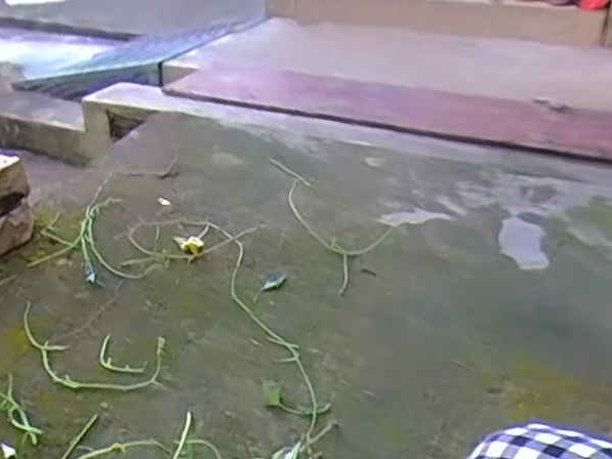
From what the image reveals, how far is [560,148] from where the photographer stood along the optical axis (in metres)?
2.081

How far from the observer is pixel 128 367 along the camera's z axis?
4.009 ft

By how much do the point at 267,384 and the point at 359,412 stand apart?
6.50 inches

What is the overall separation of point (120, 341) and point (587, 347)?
90.3 centimetres

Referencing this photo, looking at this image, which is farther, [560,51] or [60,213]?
[560,51]

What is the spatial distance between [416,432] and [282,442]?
0.221 meters

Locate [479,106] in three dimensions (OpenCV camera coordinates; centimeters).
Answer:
(59.6, -42.6, 227.2)

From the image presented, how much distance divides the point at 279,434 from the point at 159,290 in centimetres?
51.5

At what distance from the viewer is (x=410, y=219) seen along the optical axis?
170.1 centimetres

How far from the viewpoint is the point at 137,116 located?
2.641 meters

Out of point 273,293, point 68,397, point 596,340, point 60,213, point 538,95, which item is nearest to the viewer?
point 68,397

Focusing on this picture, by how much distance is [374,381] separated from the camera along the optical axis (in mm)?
1195

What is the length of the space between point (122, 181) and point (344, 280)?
2.587 feet

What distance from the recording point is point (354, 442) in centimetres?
106.3

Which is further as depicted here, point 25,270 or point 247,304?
point 25,270

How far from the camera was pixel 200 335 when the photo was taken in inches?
51.73

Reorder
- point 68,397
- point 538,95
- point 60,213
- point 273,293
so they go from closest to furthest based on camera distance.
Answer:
point 68,397 < point 273,293 < point 60,213 < point 538,95

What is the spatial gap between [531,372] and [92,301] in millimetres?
911

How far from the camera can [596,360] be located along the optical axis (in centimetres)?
120.9

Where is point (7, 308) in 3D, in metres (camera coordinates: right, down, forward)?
(-0.655, 0.174, 1.399)

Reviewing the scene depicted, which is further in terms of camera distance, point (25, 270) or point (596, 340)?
point (25, 270)

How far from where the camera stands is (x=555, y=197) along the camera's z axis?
1.801 meters

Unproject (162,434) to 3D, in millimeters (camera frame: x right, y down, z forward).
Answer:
(-246, 353, 1105)
